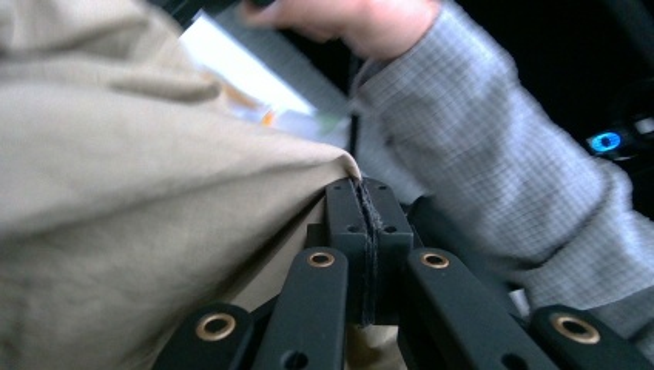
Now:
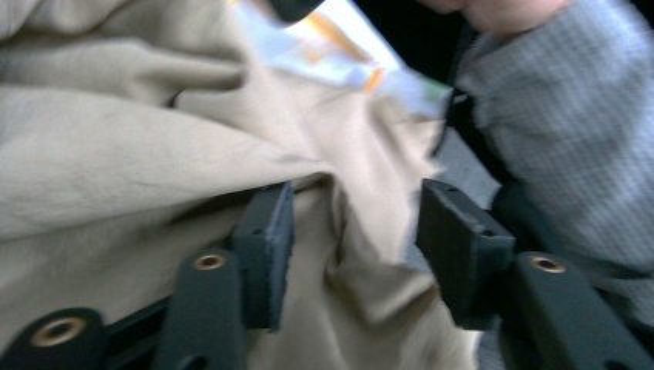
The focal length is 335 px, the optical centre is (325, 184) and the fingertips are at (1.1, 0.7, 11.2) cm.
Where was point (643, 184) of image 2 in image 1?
[521, 186]
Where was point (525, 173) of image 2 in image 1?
[425, 185]
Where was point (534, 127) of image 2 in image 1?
[423, 143]
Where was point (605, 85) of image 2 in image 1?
[474, 101]
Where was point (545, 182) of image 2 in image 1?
[443, 193]
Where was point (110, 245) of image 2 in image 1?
out of view
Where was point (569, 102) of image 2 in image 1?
[448, 119]
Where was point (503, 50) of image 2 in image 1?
[381, 74]
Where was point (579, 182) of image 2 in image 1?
[470, 190]
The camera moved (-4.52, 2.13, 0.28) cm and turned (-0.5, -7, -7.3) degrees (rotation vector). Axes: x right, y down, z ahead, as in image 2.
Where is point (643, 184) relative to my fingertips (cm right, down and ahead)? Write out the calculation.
Match in image 1: (521, 186)
Lens distortion: small
With the camera's turn undone = (521, 186) rotated by (0.5, 7, 7.3) degrees = (578, 213)
Disparity in x = 578 - 643 = -65 px
Pixels from centre = 578 - 325 = 253 px
Depth = (focal length × move right - pixels from centre × move ahead) / disparity = (335 × (-4.52) - 253 × 0.28) / (-65) = (-1514.2 - 70.84) / (-65) = -1585.04 / (-65) = 24.4 cm
Right of the camera ≈ 23.5 cm
Down from the camera ≈ 0.0 cm
From the fingertips = (right, down, depth) - fingertips = (23.5, 0.0, 24.4) - (1.1, 0.7, 11.2) = (22.4, -0.7, 13.2) cm
Between the fingers? no
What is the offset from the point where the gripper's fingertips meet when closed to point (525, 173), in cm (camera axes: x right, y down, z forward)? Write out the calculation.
Match in image 1: (425, 185)
Lens distortion: small
With the camera's turn undone = (425, 185) rotated by (0.5, 7, 7.3) degrees = (471, 198)
Disparity in x = 471 - 525 = -54 px
Pixels from centre = 471 - 325 = 146 px
Depth = (focal length × move right - pixels from centre × move ahead) / disparity = (335 × (-4.52) - 146 × 0.28) / (-54) = (-1514.2 - 40.88) / (-54) = -1555.08 / (-54) = 28.8 cm
Right of the camera ≈ 17.4 cm
Down from the camera ≈ -0.9 cm
From the fingertips = (right, down, depth) - fingertips = (17.4, -0.9, 28.8) - (1.1, 0.7, 11.2) = (16.3, -1.6, 17.6) cm
Between the fingers? no
